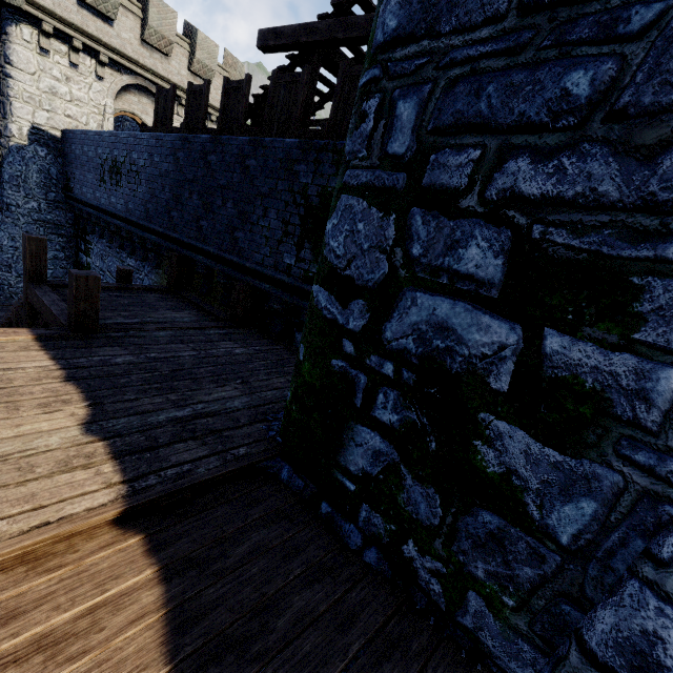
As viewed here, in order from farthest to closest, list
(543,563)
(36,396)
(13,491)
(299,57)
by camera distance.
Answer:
1. (299,57)
2. (36,396)
3. (13,491)
4. (543,563)

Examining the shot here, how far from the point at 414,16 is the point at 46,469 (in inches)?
184

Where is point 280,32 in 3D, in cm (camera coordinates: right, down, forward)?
(-129, -696, 769)

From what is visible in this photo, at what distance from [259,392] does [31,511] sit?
278 cm

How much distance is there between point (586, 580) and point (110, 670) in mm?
2719

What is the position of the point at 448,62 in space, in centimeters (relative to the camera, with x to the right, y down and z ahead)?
(78, -192, 236)

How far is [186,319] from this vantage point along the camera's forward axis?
24.5 feet

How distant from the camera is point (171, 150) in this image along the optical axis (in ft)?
29.4

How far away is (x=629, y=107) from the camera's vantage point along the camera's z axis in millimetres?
1729

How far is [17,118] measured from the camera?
13.3m

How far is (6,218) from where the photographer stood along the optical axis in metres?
13.9

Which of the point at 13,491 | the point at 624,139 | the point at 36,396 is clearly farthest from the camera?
the point at 36,396

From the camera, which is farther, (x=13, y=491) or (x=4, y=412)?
(x=4, y=412)

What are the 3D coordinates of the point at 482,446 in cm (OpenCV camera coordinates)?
(100, 75, 230)

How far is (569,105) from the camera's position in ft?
6.23

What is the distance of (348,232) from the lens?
3.04m

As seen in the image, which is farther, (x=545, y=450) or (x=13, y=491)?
(x=13, y=491)

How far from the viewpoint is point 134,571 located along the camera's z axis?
2367 millimetres

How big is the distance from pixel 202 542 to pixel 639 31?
167 inches

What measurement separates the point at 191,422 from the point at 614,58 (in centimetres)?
455

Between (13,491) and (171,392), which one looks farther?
(171,392)

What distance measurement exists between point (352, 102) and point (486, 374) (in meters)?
6.48

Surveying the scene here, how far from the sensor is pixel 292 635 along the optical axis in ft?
7.33
